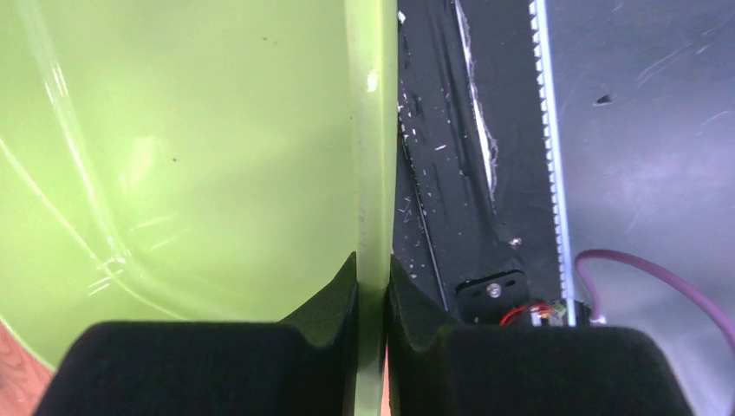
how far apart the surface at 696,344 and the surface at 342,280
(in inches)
20.5

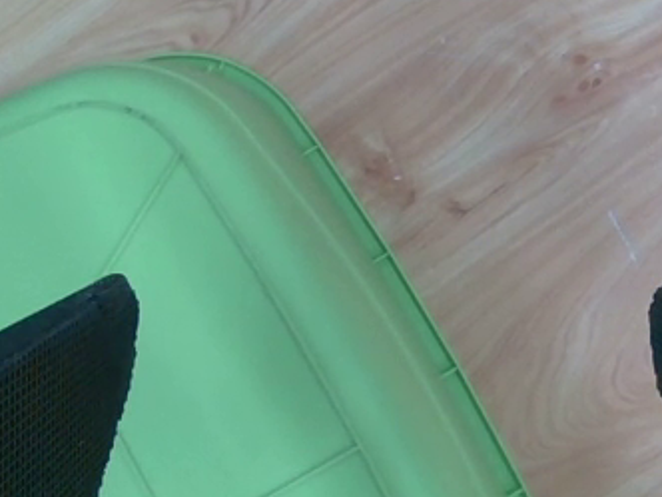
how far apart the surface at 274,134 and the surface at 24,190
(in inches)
3.5

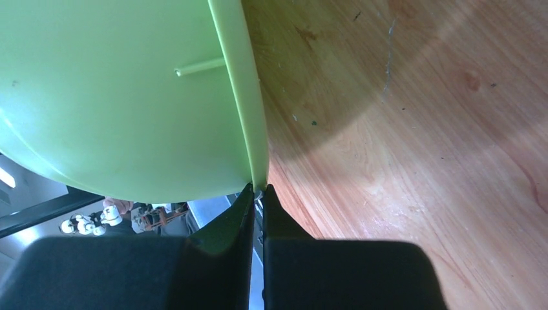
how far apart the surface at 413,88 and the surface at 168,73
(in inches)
4.8

